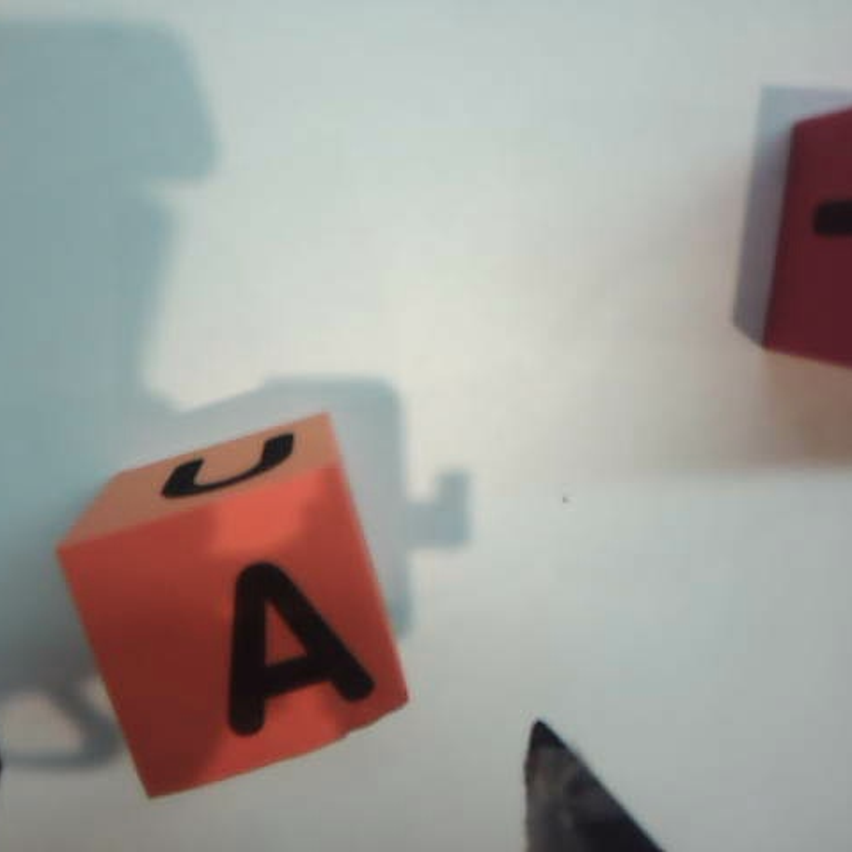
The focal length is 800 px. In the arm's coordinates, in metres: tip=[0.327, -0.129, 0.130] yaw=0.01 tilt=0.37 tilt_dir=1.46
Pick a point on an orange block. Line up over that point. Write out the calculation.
Orange block: pixel (229, 602)
Going straight down, the gripper lands at: (272, 600)
Offset right in the image ≈ -0.008 m
Offset up in the image ≈ 0.000 m
Image right, in the arm's axes = (cos(yaw), sin(yaw)) = (cos(0.01), sin(0.01)) = (1.000, 0.010)
Image up, in the arm's axes = (-sin(yaw), cos(yaw)) = (-0.010, 1.000)
Move = offset right * image right + offset up * image up = -0.008 * (1.000, 0.010) + 0.000 * (-0.010, 1.000) = (-0.008, 0.000) m
Target = tip + move = (0.327, -0.129) + (-0.008, 0.000) = (0.319, -0.129) m
Length of the move = sqrt((-0.008)^2 + 0.000^2) = 0.008 m
Lined up already (within 0.02 m)? 0.008 < 0.02, so yes
